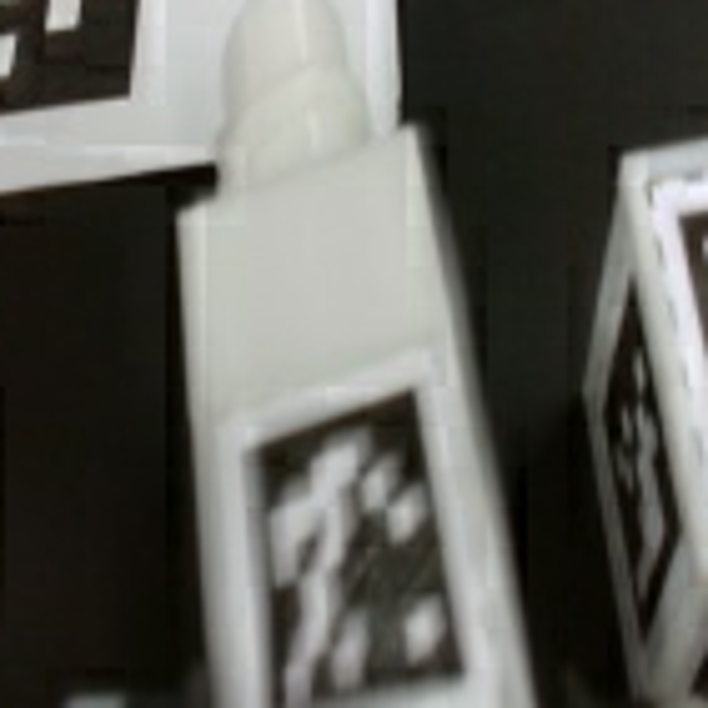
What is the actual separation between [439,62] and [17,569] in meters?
0.09

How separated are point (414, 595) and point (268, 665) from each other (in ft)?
0.05

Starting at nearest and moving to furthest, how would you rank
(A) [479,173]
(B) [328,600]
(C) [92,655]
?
1. (B) [328,600]
2. (C) [92,655]
3. (A) [479,173]

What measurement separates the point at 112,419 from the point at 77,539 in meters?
0.01

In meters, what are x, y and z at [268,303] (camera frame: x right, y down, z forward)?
(-0.010, -0.003, 0.092)

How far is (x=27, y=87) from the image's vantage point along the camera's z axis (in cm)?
14.7

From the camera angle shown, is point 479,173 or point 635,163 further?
point 479,173

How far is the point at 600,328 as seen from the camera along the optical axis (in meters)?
0.11

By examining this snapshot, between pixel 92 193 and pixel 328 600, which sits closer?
pixel 328 600

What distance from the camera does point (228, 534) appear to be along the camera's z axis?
84 millimetres

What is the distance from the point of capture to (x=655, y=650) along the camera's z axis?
0.09 m

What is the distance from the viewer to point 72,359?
0.13 m

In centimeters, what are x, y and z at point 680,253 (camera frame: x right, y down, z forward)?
(3.7, -0.6, 9.1)

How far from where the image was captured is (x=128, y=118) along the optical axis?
143mm

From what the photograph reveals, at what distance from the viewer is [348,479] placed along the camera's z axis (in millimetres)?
85

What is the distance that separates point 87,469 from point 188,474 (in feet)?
0.05

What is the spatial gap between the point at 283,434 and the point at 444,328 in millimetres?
19

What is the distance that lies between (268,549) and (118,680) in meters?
0.04

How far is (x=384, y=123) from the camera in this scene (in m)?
0.14

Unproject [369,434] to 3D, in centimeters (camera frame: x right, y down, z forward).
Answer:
(0.2, 0.5, 8.6)

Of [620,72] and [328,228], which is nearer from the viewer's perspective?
[328,228]

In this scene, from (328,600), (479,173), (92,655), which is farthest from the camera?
(479,173)

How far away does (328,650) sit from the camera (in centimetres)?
7.9
